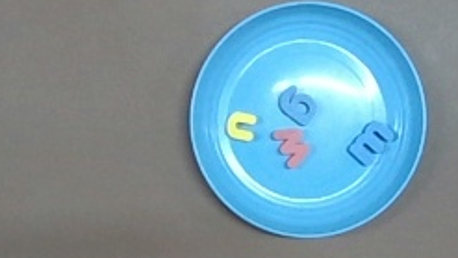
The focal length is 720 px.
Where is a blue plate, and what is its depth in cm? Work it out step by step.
Position in the image: (299, 47)
Edges: (190, 120), (427, 120)
Size in the image = 427 - 190 = 237 px
Actual size ≈ 19.9 cm
Distance = focal length × actual size / size in the image = 720 × 19.9 / 237 = 60.5 cm
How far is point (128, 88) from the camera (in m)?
0.622
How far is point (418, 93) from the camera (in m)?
0.602
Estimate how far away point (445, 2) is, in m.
0.618
